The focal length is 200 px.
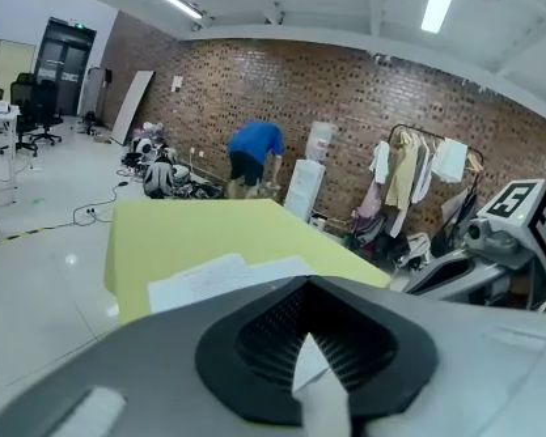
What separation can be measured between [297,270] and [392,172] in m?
1.78

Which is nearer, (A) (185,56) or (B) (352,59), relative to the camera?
(B) (352,59)

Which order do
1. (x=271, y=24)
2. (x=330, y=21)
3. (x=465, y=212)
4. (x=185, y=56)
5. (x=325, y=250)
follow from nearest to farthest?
(x=325, y=250) → (x=465, y=212) → (x=330, y=21) → (x=271, y=24) → (x=185, y=56)

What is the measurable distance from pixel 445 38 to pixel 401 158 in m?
1.81

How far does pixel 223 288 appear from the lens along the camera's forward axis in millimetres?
344

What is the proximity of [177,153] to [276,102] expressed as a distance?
2195 millimetres

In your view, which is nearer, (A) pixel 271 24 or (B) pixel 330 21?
(B) pixel 330 21

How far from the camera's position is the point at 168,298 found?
0.31 m

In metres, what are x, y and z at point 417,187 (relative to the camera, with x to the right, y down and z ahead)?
(1.259, -0.233, 1.451)

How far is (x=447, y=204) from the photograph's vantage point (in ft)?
5.40

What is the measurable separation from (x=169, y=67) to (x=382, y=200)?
15.401 ft

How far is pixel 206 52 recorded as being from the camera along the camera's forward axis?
2.78 m

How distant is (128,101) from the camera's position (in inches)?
145.91

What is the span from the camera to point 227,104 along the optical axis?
9.195 ft

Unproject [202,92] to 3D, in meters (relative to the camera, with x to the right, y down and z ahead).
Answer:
(-1.309, -2.146, 2.975)

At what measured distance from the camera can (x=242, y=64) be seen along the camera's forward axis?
2529 millimetres

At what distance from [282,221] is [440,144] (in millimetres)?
1856

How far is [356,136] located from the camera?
2124 millimetres

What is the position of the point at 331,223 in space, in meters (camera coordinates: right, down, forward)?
(0.775, 0.074, 2.558)

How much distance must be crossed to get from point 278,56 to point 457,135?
2.64 metres

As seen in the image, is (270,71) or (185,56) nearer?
(270,71)

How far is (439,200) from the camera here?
188.3cm

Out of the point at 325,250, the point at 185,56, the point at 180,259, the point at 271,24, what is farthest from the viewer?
the point at 185,56
